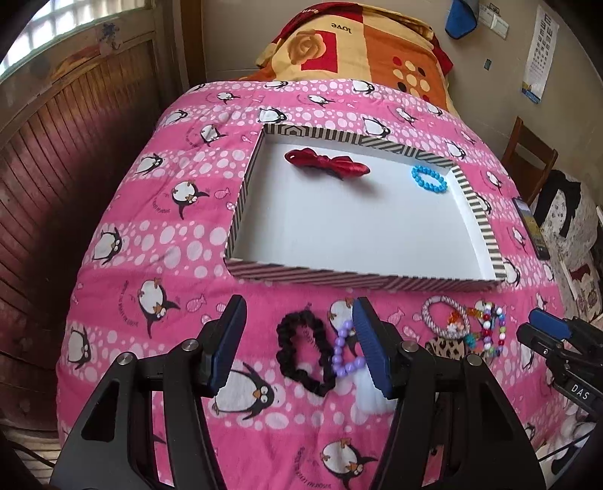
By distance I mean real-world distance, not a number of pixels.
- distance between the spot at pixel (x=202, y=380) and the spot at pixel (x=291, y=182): 261 mm
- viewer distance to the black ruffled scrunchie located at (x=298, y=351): 189 mm
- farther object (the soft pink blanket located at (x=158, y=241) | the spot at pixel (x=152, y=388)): The soft pink blanket located at (x=158, y=241)
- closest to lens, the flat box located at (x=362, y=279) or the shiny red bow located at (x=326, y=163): The flat box
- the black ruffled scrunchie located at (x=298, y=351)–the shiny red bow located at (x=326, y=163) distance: 224 mm
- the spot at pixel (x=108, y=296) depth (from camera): 187 mm
